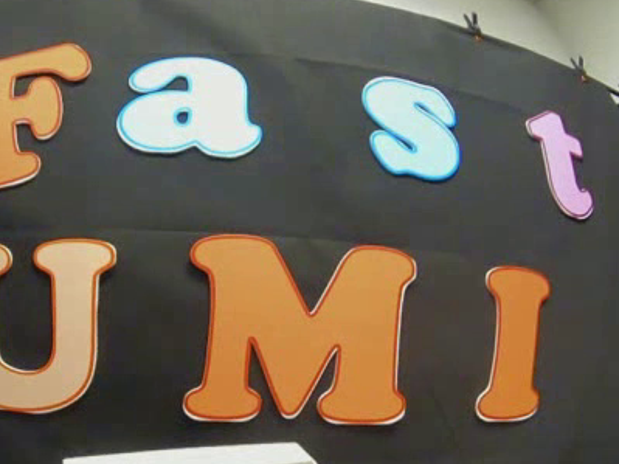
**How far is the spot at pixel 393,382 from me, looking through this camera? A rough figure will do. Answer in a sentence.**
It's 74 cm away.

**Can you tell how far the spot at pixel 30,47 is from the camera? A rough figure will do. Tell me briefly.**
77 cm.

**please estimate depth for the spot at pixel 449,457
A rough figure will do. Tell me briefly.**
Depth: 75 cm.

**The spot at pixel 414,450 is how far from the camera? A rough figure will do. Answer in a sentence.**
It's about 73 cm away.

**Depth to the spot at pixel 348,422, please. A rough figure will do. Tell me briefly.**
Looks like 71 cm.

